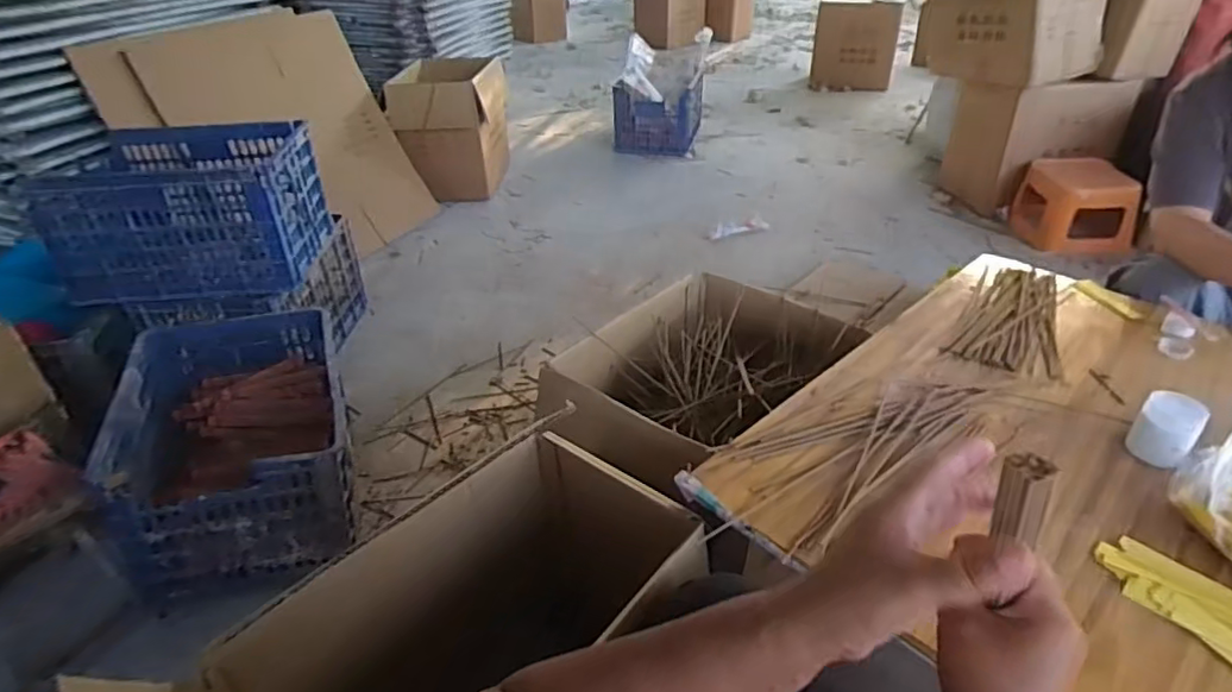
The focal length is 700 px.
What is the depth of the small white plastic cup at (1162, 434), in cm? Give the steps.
Edge pixels: (1184, 394), (1147, 465)
True span ≈ 8.6 cm
Apparent span = √((1184 - 1147)² + (465 - 394)²) = 80 px
Distance = focal length × true span / apparent span = 700 × 8.6 / 80 = 75.2 cm
